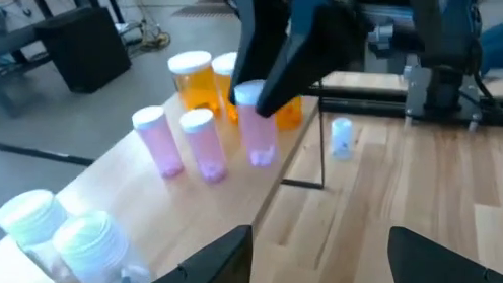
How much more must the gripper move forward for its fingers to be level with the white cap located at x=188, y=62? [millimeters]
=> 265 mm
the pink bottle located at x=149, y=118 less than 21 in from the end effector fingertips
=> yes
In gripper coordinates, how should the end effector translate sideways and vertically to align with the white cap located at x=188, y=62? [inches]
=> left: 4.9 in; up: 2.3 in
